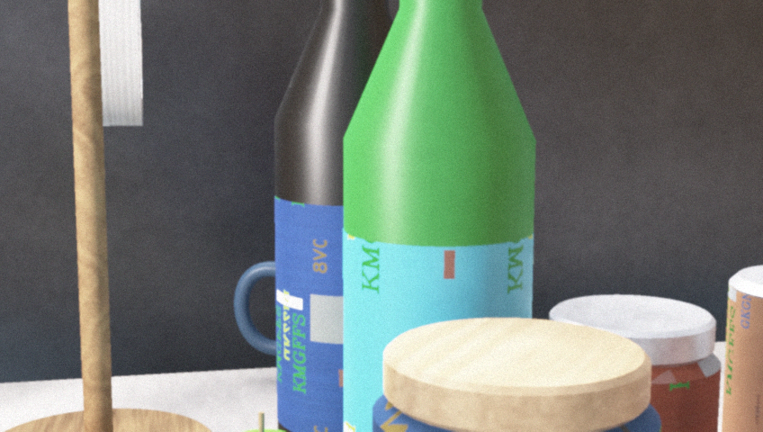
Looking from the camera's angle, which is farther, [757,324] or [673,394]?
[757,324]

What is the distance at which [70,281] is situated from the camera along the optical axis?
2.966 feet

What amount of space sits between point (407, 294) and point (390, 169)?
0.155 feet

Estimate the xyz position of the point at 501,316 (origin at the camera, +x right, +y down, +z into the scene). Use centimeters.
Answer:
(4.6, 3.8, 46.0)

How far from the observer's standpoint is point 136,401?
74.4 cm

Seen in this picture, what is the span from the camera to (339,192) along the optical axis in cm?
54.3

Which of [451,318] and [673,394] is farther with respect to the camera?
[673,394]

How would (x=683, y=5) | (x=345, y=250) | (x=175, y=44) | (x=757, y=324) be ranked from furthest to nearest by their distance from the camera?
(x=683, y=5)
(x=175, y=44)
(x=757, y=324)
(x=345, y=250)

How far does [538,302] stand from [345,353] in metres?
0.523

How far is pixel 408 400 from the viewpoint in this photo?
1.146 ft

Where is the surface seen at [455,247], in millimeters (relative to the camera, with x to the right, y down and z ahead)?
(27, 11, 448)

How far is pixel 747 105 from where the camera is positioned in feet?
3.278

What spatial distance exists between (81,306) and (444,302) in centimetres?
23.9

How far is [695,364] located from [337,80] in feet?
0.647

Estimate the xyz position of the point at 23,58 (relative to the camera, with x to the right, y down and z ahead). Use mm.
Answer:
(-257, -114, 872)

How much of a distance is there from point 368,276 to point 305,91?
122mm

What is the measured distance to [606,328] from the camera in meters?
0.490

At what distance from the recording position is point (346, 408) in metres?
0.486

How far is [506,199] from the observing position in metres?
0.454

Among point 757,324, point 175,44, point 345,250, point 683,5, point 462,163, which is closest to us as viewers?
point 462,163

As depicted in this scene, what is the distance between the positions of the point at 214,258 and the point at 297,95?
15.44 inches

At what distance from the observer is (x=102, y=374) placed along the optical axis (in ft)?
2.028

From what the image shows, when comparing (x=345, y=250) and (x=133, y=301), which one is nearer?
(x=345, y=250)
